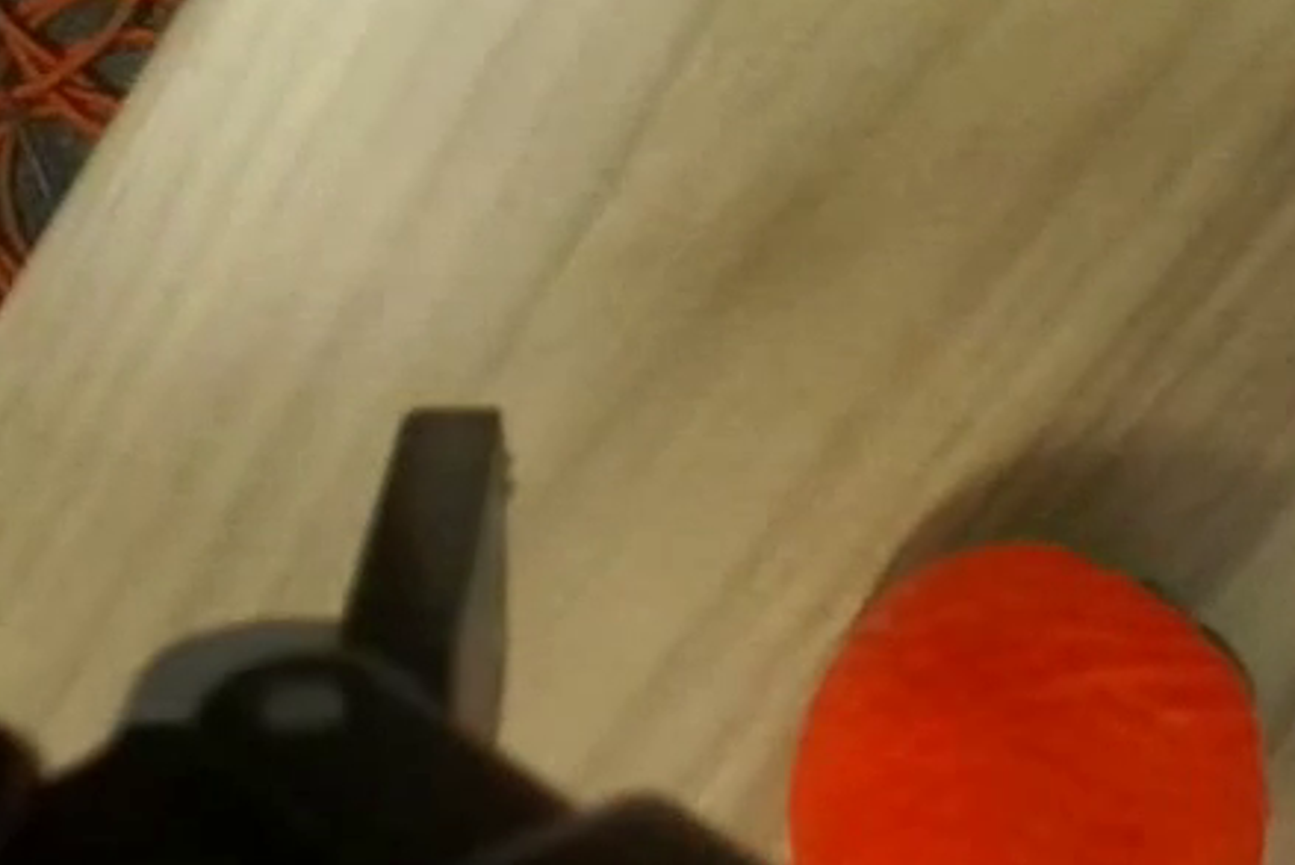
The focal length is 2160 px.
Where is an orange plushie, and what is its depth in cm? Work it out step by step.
Location: (1036, 763)
Endpoints: (784, 805), (1258, 722)
Apparent size = sqrt((1258 - 784)**2 + (805 - 722)**2) = 481 px
Actual size ~ 4.2 cm
Distance = focal length * actual size / apparent size = 2160 * 4.2 / 481 = 18.9 cm
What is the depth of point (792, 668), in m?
0.22
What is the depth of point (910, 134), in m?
0.21
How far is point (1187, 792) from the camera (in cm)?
18.4
